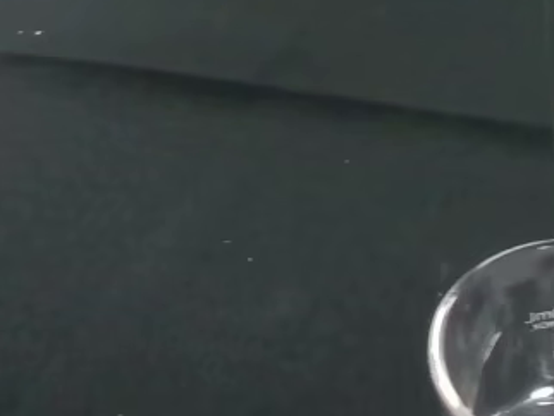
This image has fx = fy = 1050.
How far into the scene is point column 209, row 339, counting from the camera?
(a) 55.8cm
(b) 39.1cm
b
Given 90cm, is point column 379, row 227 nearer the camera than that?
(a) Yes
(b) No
a
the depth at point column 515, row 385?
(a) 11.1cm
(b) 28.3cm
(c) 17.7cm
b
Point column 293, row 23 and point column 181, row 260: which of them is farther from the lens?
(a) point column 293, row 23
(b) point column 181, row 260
a
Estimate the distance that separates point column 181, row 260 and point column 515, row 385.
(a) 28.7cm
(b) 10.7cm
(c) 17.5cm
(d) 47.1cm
c
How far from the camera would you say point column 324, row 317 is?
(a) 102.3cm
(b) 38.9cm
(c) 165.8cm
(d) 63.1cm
b
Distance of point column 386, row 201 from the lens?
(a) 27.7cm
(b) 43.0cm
b
